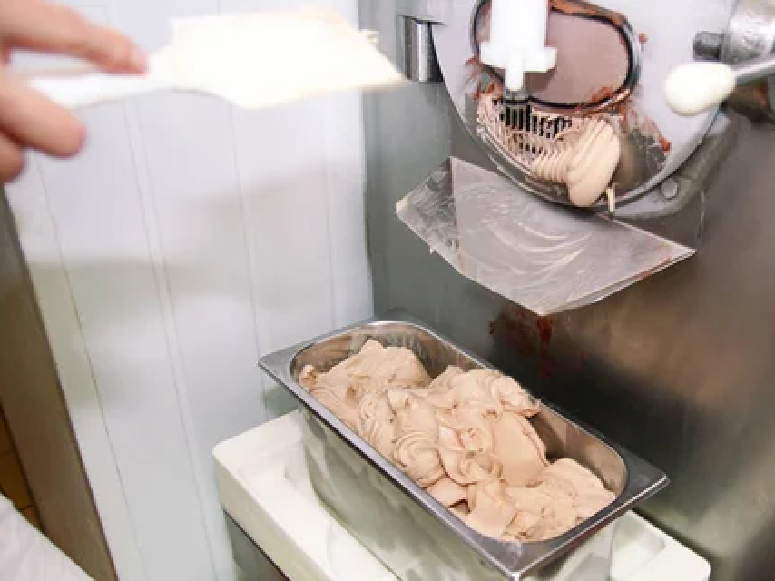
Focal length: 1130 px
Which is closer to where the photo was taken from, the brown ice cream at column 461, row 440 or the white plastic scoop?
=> the white plastic scoop
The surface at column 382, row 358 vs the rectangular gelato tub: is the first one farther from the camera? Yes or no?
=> yes
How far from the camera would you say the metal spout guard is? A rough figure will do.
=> 102cm
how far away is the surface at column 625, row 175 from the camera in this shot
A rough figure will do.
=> 94cm
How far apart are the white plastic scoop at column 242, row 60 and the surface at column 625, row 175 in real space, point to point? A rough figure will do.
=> 32cm
